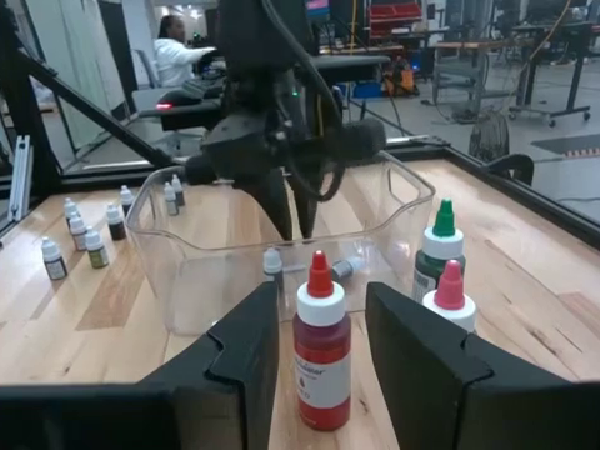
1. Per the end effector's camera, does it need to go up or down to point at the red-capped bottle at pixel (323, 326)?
Go down.
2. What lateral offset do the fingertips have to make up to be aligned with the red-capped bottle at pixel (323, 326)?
Maybe 1.1 cm right.
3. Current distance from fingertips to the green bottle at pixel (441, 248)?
20.1 cm.
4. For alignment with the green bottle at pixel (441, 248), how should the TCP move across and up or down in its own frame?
It's 10.0 cm right and 5.8 cm down.
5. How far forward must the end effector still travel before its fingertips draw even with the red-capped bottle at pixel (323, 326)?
9.4 cm forward.
